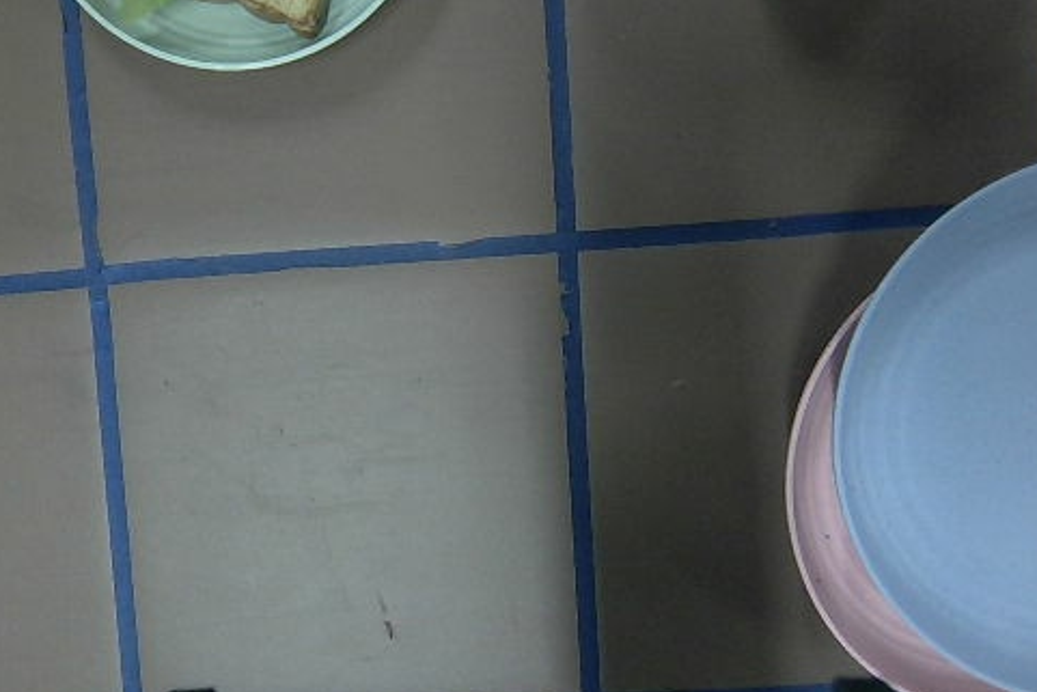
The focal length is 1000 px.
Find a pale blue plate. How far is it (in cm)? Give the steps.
Location: (979, 434)
Edges: (979, 192), (979, 675)
Size in pixels = 675 - 192 = 483 px
Physical size ≈ 21.7 cm
Distance from the camera = focal length × physical size / size in pixels = 1000 × 21.7 / 483 = 44.9 cm
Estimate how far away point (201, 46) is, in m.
0.490
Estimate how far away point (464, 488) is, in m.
0.511
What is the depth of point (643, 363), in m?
0.503
